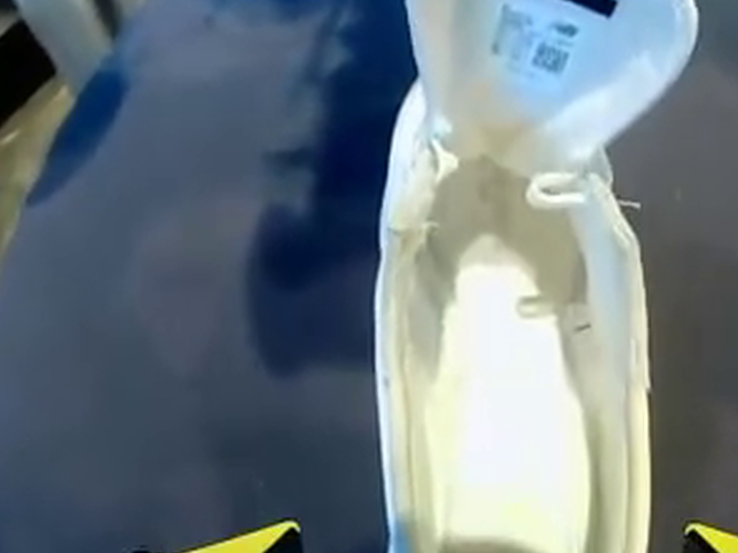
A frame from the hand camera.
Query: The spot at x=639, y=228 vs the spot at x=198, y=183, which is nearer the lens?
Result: The spot at x=639, y=228.
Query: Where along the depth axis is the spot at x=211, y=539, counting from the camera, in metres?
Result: 0.213 m.
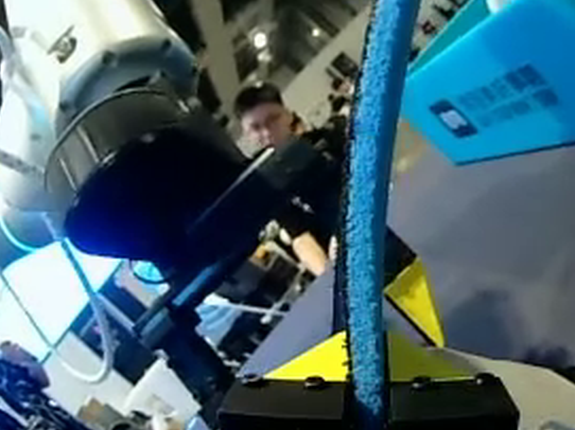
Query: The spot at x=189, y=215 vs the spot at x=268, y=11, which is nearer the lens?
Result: The spot at x=189, y=215.
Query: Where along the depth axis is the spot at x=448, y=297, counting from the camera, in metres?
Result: 0.370 m.
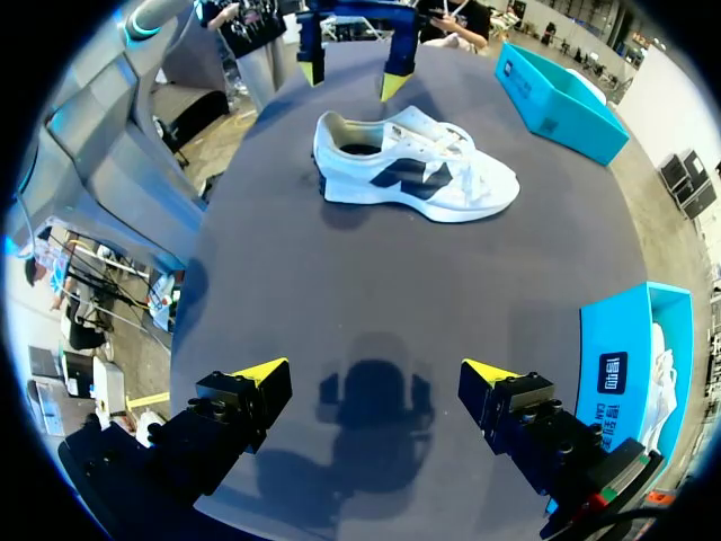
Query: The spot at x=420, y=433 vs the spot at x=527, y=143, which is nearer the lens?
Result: The spot at x=420, y=433.
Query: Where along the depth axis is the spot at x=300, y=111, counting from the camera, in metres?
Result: 0.414 m.
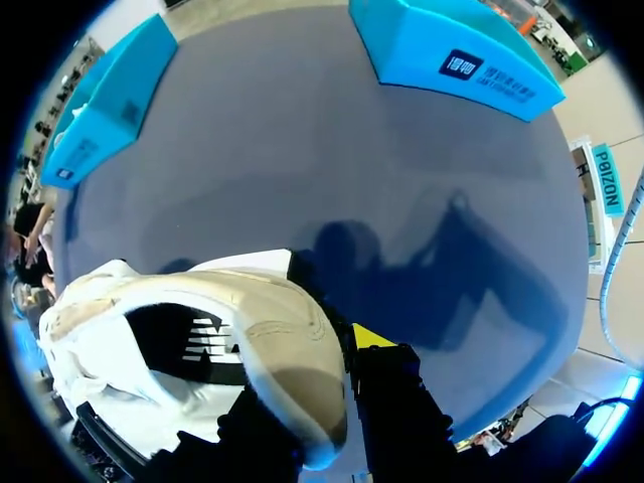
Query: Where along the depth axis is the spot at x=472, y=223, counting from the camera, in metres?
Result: 0.234 m.
